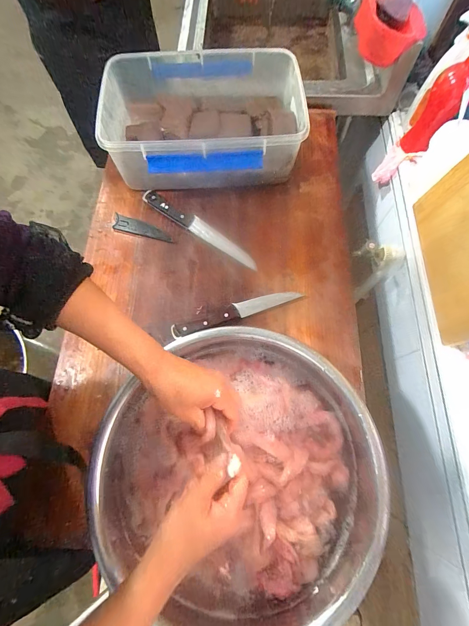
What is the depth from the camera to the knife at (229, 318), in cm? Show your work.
Opposite edges: (172, 335), (298, 293)
True span across the view ≈ 26.5 cm
Span in pixels = √((298 − 172)² + (335 − 293)²) = 133 px
Focal length ≈ 300 px
Depth = focal length × true span ÷ span in pixels = 300 × 26.5 ÷ 133 = 59.8 cm
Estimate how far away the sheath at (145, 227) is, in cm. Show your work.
Opposite edges: (113, 222), (172, 239)
True span across the view ≈ 13.6 cm
Span in pixels = √((172 − 113)² + (239 − 222)²) = 61 px
Depth = focal length × true span ÷ span in pixels = 300 × 13.6 ÷ 61 = 66.9 cm
